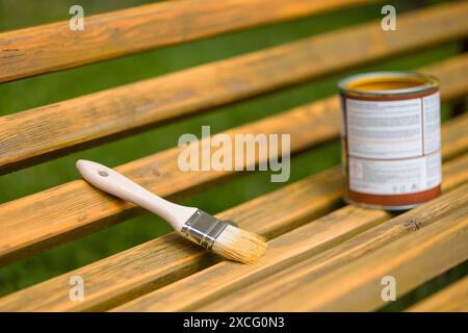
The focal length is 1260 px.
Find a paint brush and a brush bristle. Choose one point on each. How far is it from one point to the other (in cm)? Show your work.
Paint brush: at (180, 215), depth ≈ 116.1 cm
Brush bristle: at (239, 245), depth ≈ 112.4 cm
Gap in the image plane ≈ 6.0 cm
Depth gap = 116.1 - 112.4 = 3.7 cm
Straight-line distance = √(gap in the image plane² + depth gap²) = √(6.0² + 3.7²) = 7.0 cm
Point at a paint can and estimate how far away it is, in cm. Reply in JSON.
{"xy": [391, 139], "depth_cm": 122.2}
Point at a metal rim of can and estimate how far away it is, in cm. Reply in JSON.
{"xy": [388, 78], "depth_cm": 129.8}
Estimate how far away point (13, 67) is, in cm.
119.7
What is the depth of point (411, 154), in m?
1.230
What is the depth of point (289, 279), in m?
1.065
